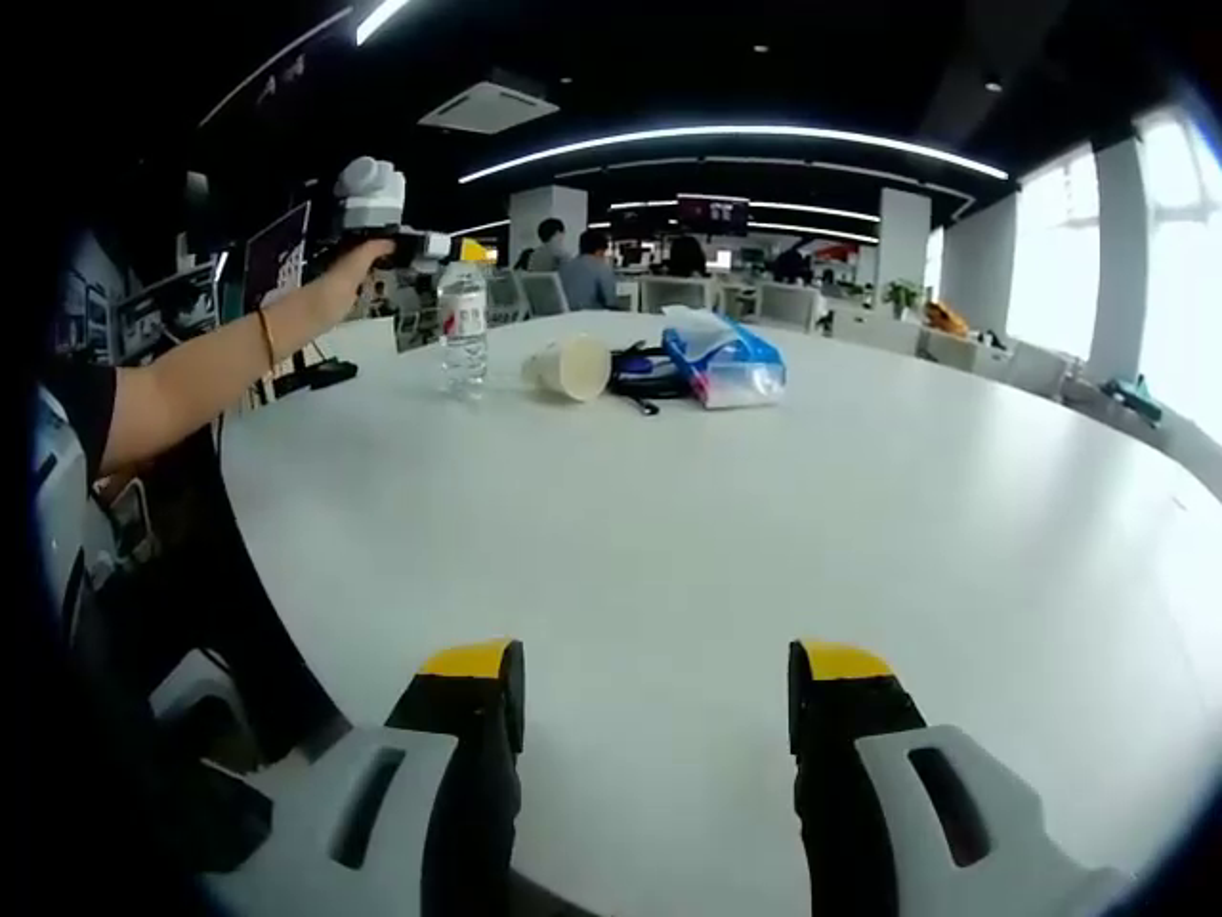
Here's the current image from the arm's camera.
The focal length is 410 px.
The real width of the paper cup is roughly 3.3 inches.
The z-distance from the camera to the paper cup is 16.2 inches.
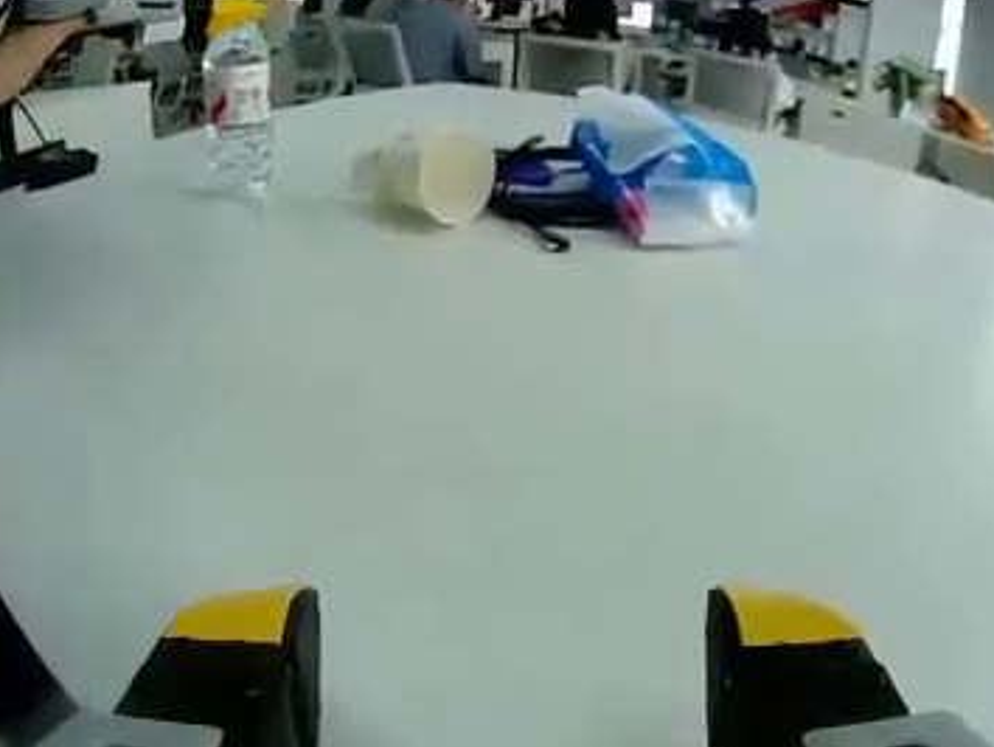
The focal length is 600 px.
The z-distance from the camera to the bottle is 17.5 inches.
